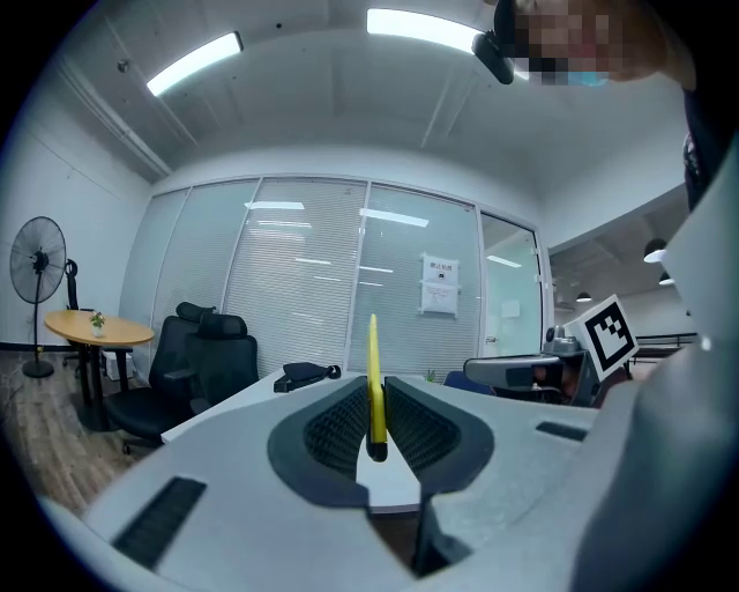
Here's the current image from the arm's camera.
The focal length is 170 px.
Give the depth of the knife @ (373, 359) relative to the camera.
0.4 feet
How much extra depth does the spot at (458, 261) have over the spot at (448, 428)?
4.3 feet
Is the spot at (408, 309) less than 2 feet out from the lens?
Nope
I want to know how far the spot at (350, 361) is from the camera.
3.9 feet
From the camera, how far is the spot at (244, 245)?
4.0 feet
Along the viewing direction, how far away is the spot at (269, 174)?
4.4 feet
